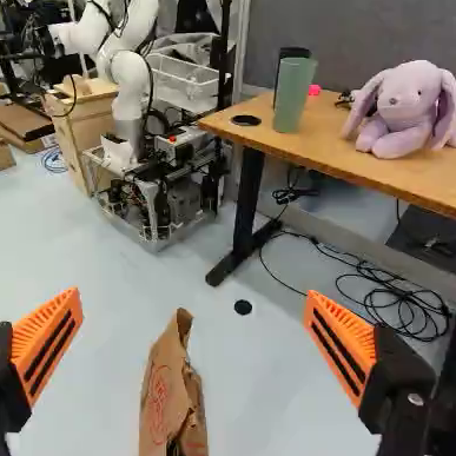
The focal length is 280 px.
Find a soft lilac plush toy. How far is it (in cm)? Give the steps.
Pixel: (420, 112)
Edges: (397, 66), (411, 151)
Apparent size = √((411 − 397)² + (151 − 66)²) = 86 px
Physical size ≈ 18.2 cm
Distance from the camera = focal length × physical size ÷ apparent size = 280 × 18.2 ÷ 86 = 59.3 cm
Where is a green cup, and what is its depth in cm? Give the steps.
Pixel: (297, 70)
Edges: (276, 90), (305, 97)
Apparent size = √((305 − 276)² + (97 − 90)²) = 30 px
Physical size ≈ 7.8 cm
Distance from the camera = focal length × physical size ÷ apparent size = 280 × 7.8 ÷ 30 = 72.8 cm
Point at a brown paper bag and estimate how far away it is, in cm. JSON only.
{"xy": [171, 407], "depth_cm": 63.6}
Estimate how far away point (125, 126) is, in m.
1.10
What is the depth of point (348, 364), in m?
0.13
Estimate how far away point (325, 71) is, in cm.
109.6
